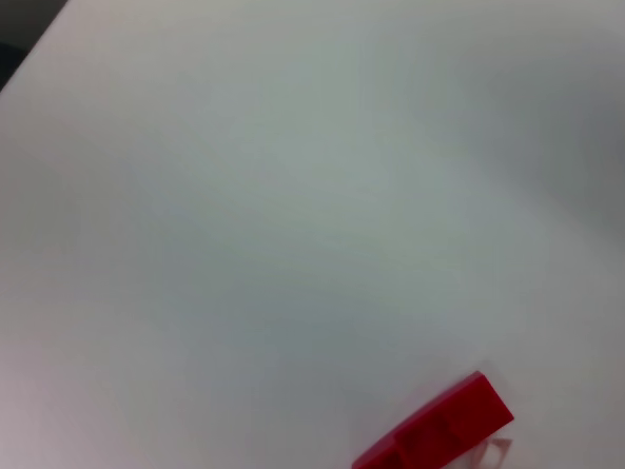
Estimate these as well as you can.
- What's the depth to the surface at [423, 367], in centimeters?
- 19.6 cm
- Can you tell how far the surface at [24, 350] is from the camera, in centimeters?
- 17.8 cm
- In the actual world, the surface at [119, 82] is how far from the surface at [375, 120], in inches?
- 3.2 in
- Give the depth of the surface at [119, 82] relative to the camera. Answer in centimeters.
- 20.0 cm
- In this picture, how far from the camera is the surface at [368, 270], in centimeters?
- 20.0 cm
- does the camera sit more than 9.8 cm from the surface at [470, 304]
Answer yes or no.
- Yes
